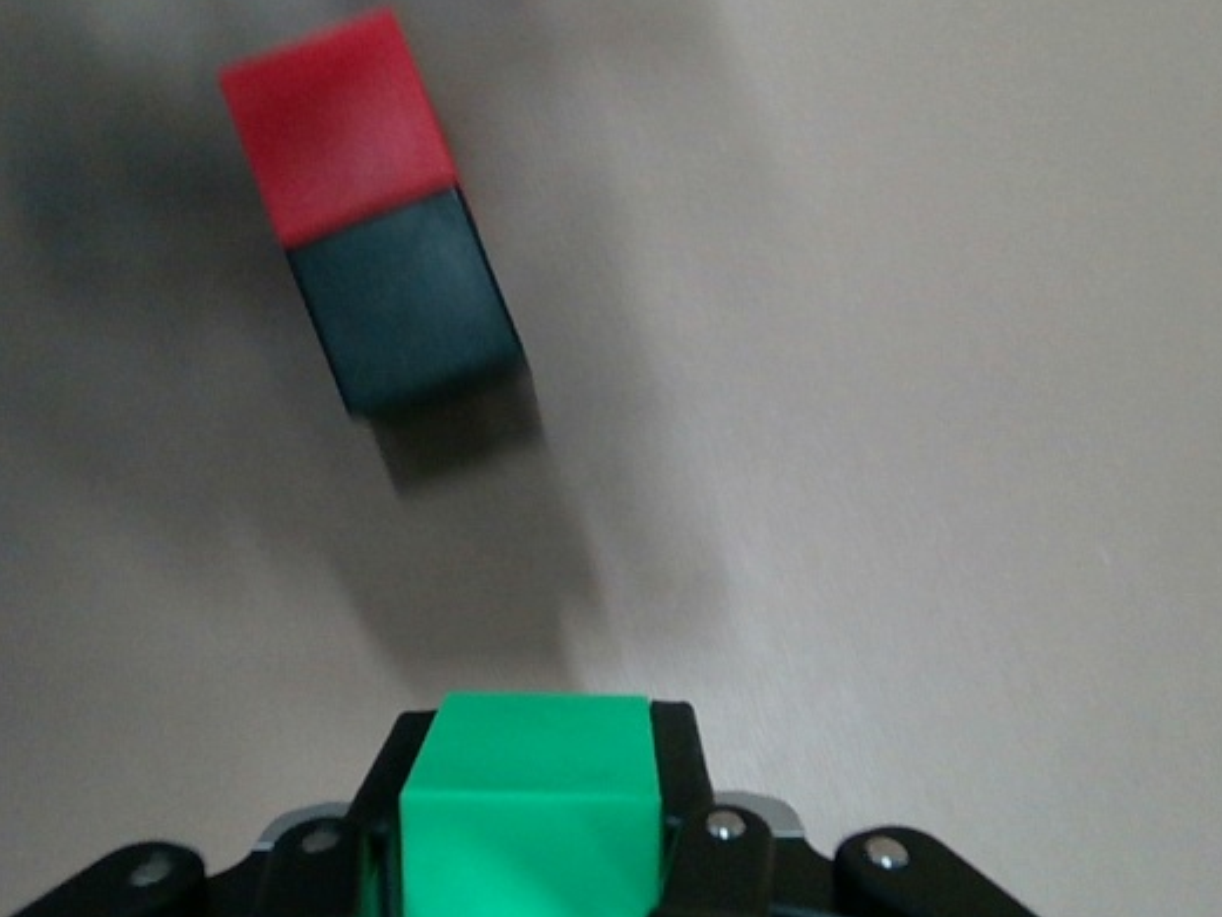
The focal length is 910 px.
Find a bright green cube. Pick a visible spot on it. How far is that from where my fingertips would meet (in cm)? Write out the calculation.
Where the fingertips would meet: at (544, 754), depth: about 16.4 cm
Bright green cube: at (533, 789), depth: about 12.0 cm
Ahead = object depth - fingertip depth = 12.0 - 16.4 = -4.4 cm
Right of the fingertips: about 0.1 cm
Down from the fingertips: about -1.1 cm
Straight-line distance = sqrt(ahead^2 + right^2 + down^2) = sqrt((-4.4)^2 + 0.1^2 + (-1.1)^2) = 4.5 cm
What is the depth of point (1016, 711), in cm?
20.8
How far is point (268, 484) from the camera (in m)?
0.201
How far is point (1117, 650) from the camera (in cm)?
21.0
